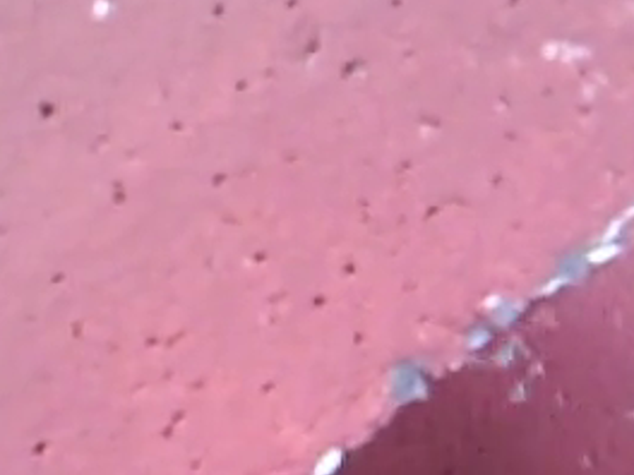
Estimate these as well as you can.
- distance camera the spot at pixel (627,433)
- about 25.6 centimetres
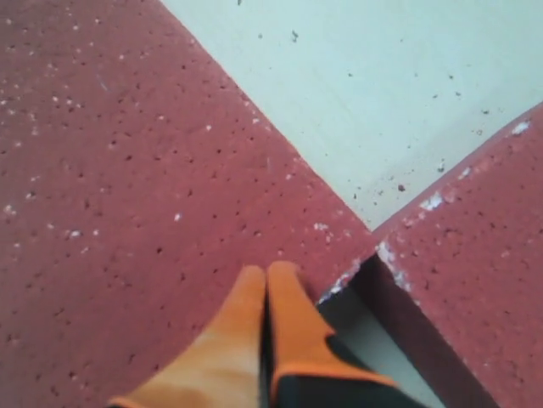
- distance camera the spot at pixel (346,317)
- about 17.7 centimetres
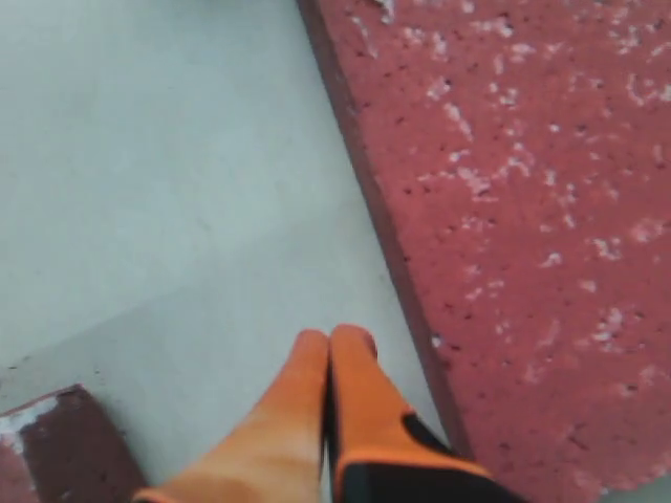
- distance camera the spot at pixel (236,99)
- about 16.7 centimetres
